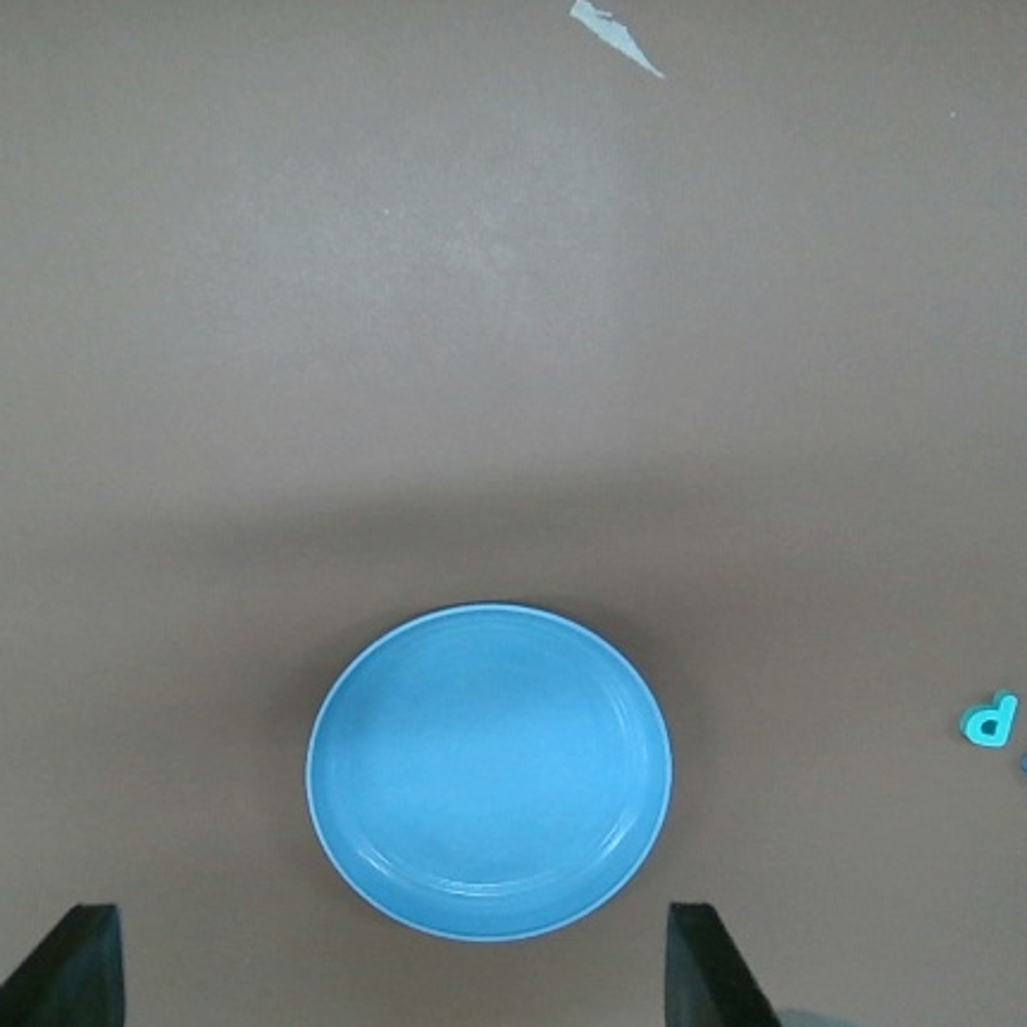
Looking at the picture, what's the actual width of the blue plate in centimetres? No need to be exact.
About 20 cm.
